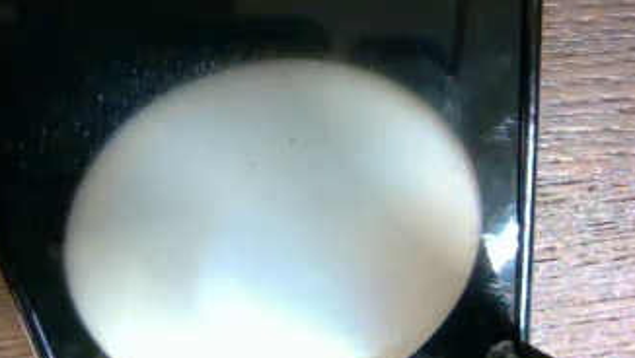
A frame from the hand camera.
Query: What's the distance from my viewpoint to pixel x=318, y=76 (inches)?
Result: 3.1 in
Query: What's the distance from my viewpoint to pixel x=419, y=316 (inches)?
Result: 3.9 in
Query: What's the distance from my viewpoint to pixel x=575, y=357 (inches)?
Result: 4.7 in
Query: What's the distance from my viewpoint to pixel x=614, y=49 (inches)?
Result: 3.7 in
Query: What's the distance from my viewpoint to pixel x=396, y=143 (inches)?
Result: 3.3 in
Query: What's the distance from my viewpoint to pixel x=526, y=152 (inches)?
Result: 3.6 in
